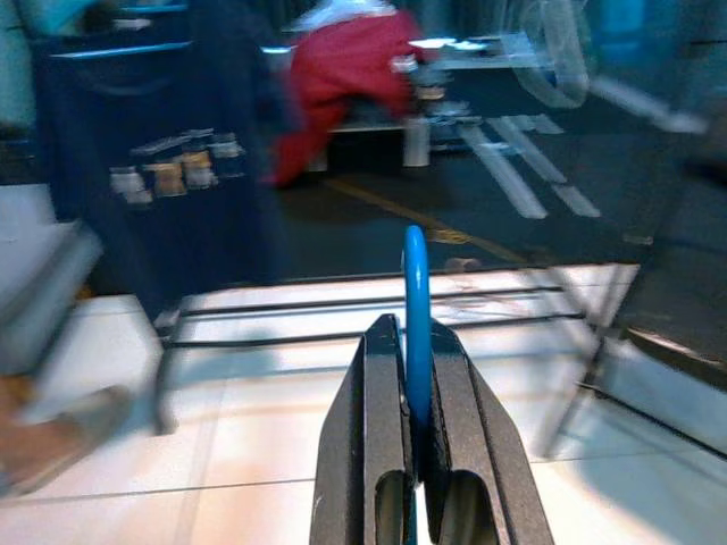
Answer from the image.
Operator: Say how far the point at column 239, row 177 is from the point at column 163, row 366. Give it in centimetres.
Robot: 42.2
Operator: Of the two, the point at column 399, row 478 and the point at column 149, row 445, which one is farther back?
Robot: point at column 149, row 445
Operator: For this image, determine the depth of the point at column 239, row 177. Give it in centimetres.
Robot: 77.7
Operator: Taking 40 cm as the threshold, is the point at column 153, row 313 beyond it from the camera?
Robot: Yes.
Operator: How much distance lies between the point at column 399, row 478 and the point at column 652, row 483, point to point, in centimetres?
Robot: 102.0
